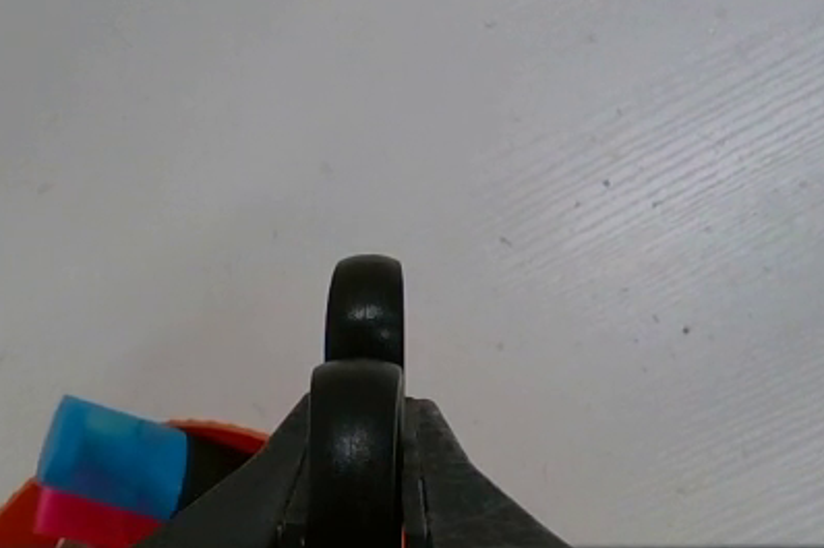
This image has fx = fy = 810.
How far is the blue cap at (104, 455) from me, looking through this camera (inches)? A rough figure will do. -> 8
